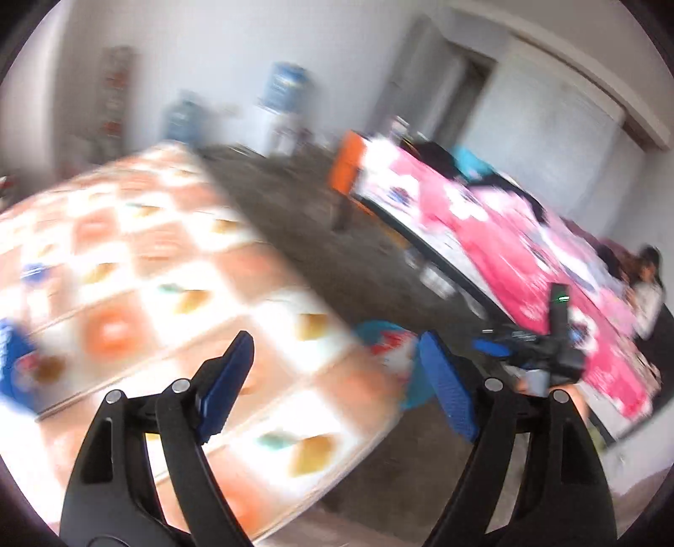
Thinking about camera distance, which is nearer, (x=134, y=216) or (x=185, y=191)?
(x=134, y=216)

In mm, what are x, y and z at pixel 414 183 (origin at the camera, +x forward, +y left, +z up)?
(982, -307, 341)

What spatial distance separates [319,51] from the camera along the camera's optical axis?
1.615 metres

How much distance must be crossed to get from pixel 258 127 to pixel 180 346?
79.55 inches

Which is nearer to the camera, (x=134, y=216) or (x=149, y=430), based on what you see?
(x=149, y=430)

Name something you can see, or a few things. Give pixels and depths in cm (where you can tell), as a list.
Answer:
- bed [506,236]: 81.3 cm
- patterned table [139,269]: 25.4 cm
- blue basket [415,396]: 60.7 cm
- blue packet [15,370]

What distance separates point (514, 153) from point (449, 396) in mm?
3468

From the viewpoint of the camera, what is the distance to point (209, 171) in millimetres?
1442

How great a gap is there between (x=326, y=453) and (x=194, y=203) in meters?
0.408

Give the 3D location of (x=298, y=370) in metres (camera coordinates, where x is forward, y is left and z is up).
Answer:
(0.242, 0.040, -0.102)

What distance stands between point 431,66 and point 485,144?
132.8cm

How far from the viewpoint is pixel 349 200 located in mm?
1242

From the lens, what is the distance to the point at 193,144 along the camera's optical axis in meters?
1.394

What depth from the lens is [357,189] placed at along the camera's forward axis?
1186 millimetres

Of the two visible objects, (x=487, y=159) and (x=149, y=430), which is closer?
(x=149, y=430)

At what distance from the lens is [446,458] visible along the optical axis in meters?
0.650

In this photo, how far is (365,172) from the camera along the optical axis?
112.4 centimetres

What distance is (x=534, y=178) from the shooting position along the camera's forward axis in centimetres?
234.7
